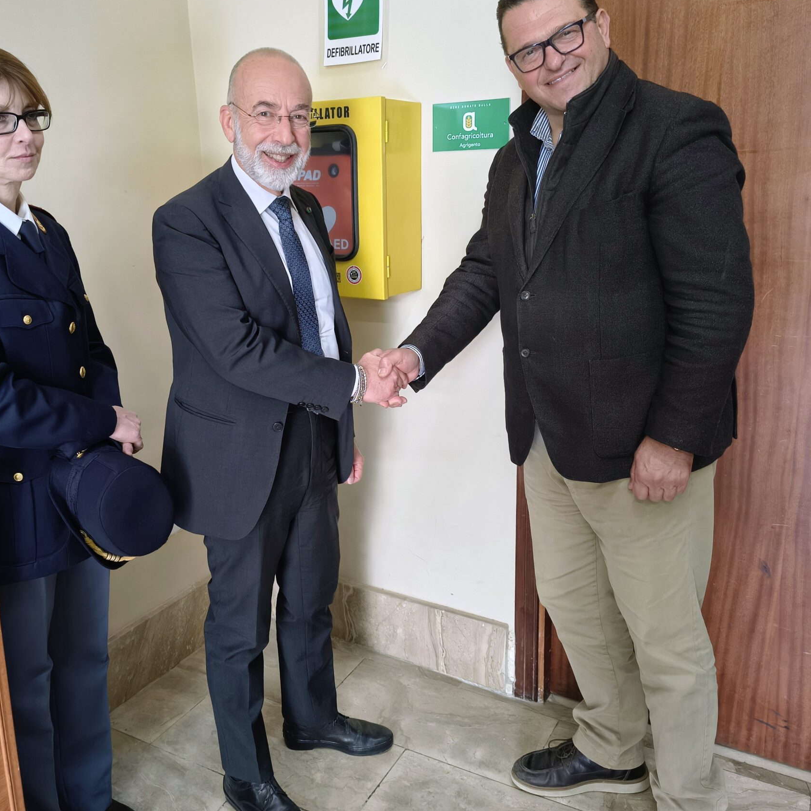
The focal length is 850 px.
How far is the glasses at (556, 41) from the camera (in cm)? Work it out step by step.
Edges: (509, 60), (593, 16)
Physical size ≈ 16.8 cm
Apparent size = √((593 − 509)² + (60 − 16)²) = 95 px
Distance from the camera = focal length × physical size ÷ apparent size = 850 × 16.8 ÷ 95 = 150.3 cm
